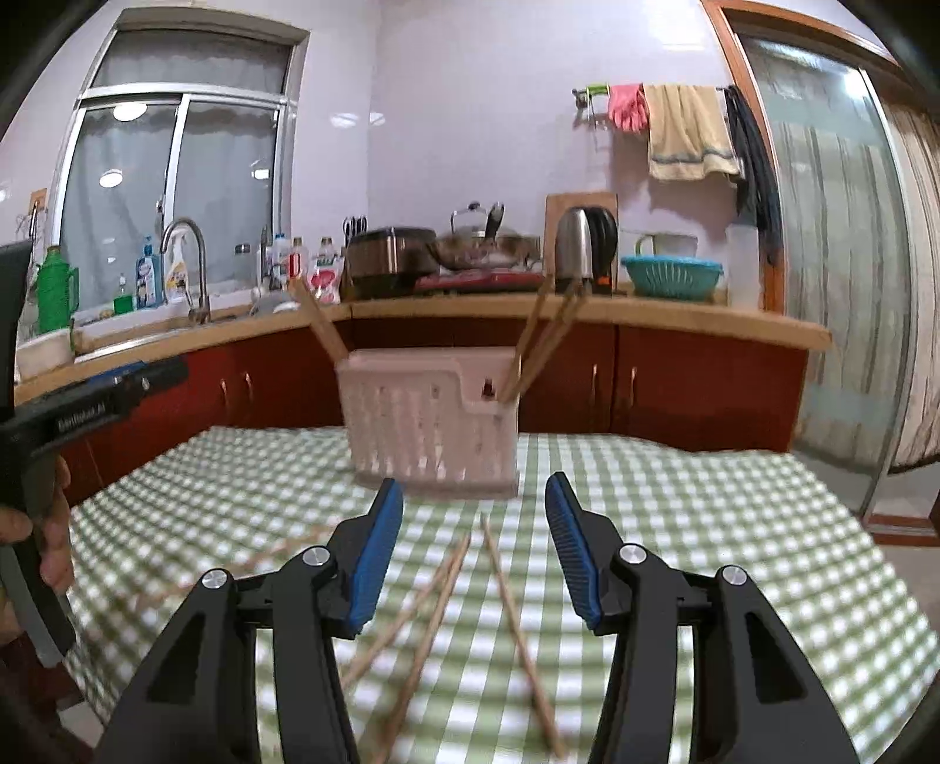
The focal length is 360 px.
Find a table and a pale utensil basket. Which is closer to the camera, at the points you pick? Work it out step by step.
Table: pixel (734, 529), depth ~ 26.7 cm
Pale utensil basket: pixel (432, 435), depth ~ 34.5 cm
Comparison: 26.7 < 34.5
Closer to the camera: table
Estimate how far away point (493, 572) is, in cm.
26.4
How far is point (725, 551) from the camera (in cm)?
24.2
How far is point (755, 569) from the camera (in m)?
0.210
